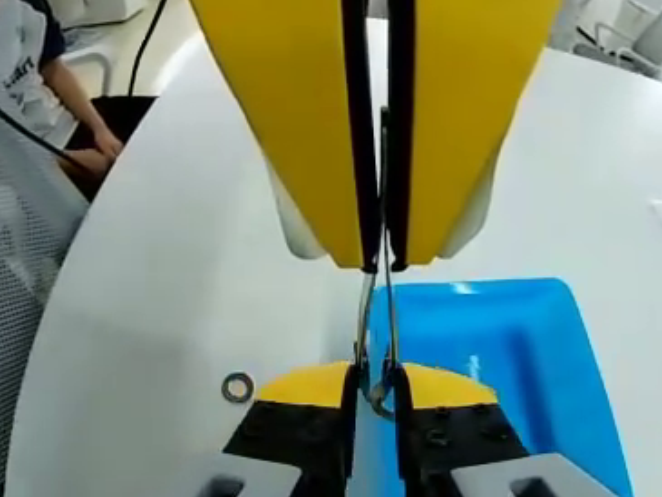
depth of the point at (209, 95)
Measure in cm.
I'd estimate 40.0 cm.
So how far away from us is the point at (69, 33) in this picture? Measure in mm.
Depth: 2349 mm.
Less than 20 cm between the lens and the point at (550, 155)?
No
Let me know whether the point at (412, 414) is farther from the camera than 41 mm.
Yes
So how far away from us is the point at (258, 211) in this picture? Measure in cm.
Approximately 29.5 cm.
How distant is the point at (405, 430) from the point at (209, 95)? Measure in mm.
Estimated: 417 mm.
